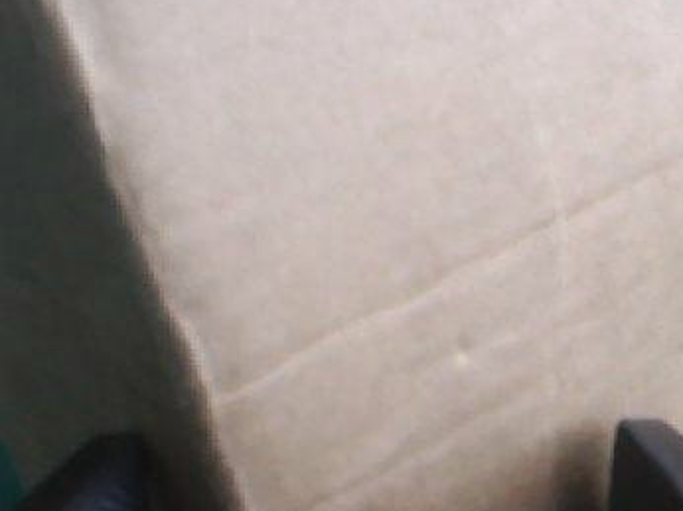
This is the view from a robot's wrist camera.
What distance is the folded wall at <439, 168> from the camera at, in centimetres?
about 11 centimetres

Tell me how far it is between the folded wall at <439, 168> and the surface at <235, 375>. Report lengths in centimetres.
about 3 centimetres

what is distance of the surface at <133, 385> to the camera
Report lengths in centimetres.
about 11 centimetres

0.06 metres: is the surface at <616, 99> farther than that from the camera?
yes

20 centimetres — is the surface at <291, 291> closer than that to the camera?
yes

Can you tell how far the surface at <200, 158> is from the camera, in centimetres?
about 10 centimetres

